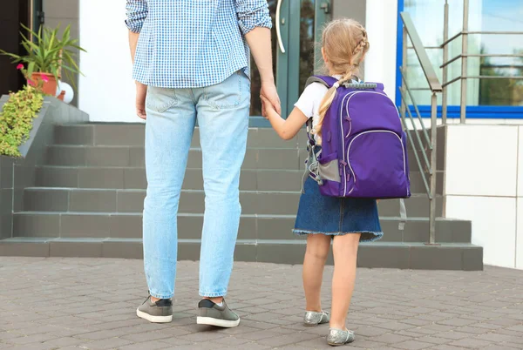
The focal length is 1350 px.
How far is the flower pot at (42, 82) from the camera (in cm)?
1273.2
